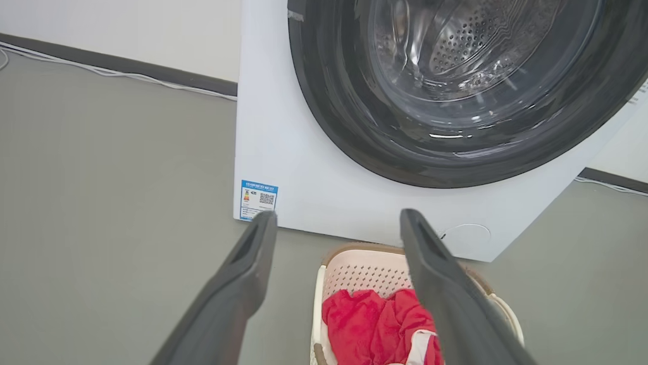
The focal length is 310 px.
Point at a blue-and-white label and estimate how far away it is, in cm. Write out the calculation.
Pixel: (258, 194)
Endpoints: (241, 199), (275, 205)
Span in the image = √((275 − 241)² + (205 − 199)²) = 35 px
Physical span ≈ 6.6 cm
Depth = focal length × physical span / span in the image = 310 × 6.6 / 35 = 58.5 cm
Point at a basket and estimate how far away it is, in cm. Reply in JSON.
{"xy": [362, 267], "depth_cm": 53.2}
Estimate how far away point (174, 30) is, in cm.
91.7
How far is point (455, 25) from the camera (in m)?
0.420
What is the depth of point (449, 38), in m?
0.431
